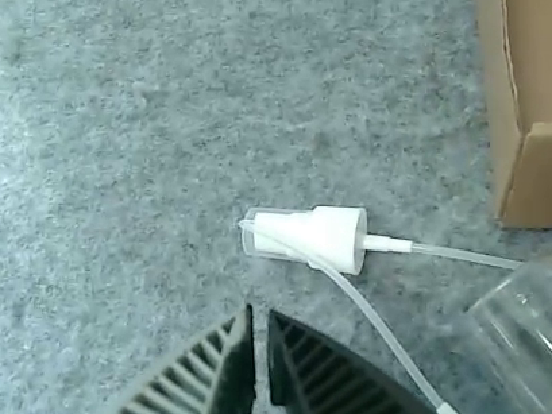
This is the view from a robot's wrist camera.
Q1. Compute the norm of the vector from the surface at x=342, y=213 to the surface at x=442, y=174.
1) 9.6 cm 2) 4.6 cm
A1. 2

Q2. Along the viewing direction, how far away is the surface at x=19, y=240?
1) 86.0 cm 2) 57.0 cm 3) 25.0 cm 4) 37.8 cm
A2. 3

Q3. What's the depth of the surface at x=468, y=74 in this frame?
1) 25.1 cm 2) 46.4 cm
A3. 1

Q4. camera to the surface at x=212, y=131 distance pls
1) 26.1 cm 2) 57.4 cm 3) 126.1 cm
A4. 1

Q5. Give me the depth of the surface at x=442, y=174.
1) 33.1 cm 2) 22.7 cm
A5. 2

Q6. Estimate depth: the surface at x=15, y=281.
1) 8.2 cm 2) 11.8 cm 3) 16.8 cm 4) 24.0 cm
A6. 4

Q7. Camera-to-surface at x=493, y=81 range?
1) 22.0 cm 2) 14.4 cm
A7. 1

